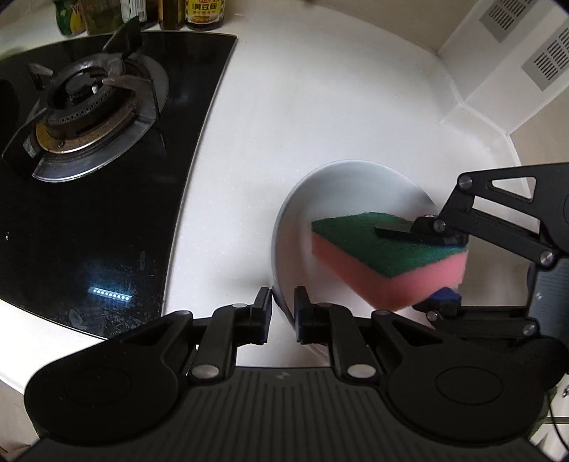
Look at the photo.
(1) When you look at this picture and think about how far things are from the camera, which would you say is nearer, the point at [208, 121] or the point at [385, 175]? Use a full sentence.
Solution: Depth-wise, of the point at [208, 121] and the point at [385, 175], the nearer is the point at [385, 175].
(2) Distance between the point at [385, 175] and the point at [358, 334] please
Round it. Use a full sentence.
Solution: Measured in 3D, the distance from the point at [385, 175] to the point at [358, 334] is 0.14 meters.
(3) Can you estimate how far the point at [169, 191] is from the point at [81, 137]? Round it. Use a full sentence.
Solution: The 3D distance between the point at [81, 137] and the point at [169, 191] comes to 0.12 meters.
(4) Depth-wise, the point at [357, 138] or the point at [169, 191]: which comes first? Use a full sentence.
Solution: Comparing the point at [357, 138] and the point at [169, 191], the smaller distance from the camera belongs to the point at [169, 191].
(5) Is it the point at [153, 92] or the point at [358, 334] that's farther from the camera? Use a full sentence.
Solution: Comparing the point at [358, 334] and the point at [153, 92], the more distant object is the point at [153, 92].
